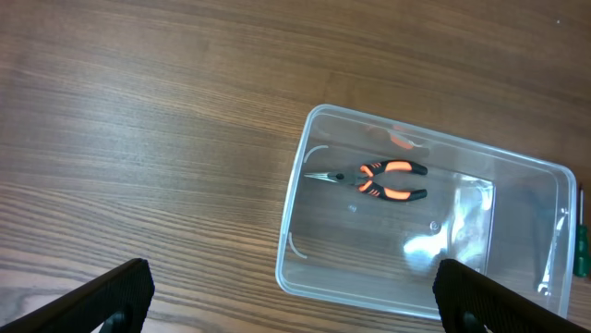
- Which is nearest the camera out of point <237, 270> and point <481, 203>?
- point <237, 270>
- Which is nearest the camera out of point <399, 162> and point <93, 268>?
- point <93, 268>
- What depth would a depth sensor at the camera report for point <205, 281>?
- 0.352 metres
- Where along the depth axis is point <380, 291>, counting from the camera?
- 0.384 metres
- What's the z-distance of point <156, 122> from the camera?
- 0.363 metres
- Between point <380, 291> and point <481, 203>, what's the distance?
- 0.190 metres
